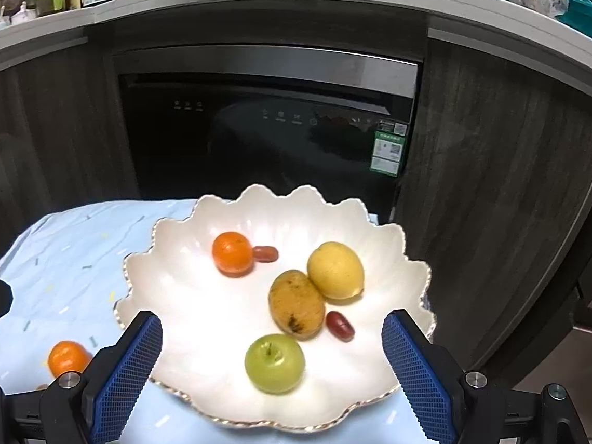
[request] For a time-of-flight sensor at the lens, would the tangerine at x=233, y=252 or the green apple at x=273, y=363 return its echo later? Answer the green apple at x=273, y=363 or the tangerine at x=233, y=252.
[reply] The tangerine
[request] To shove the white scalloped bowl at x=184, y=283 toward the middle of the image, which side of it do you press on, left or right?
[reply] Left
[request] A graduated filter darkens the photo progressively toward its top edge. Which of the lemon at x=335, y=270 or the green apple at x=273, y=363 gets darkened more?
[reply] The lemon
